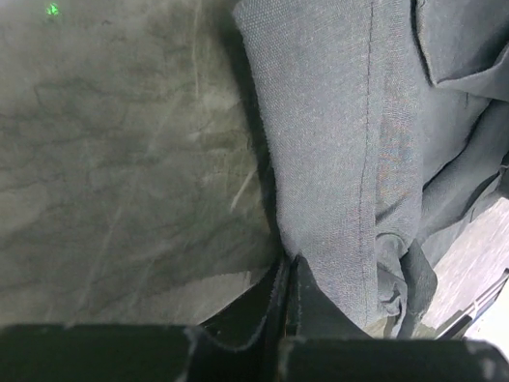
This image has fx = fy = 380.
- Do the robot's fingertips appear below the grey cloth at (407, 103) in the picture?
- yes
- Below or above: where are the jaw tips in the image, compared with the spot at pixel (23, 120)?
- below
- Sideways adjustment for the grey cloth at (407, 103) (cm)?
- right 4.2 centimetres
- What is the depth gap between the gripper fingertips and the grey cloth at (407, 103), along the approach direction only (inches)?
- 1.5 inches
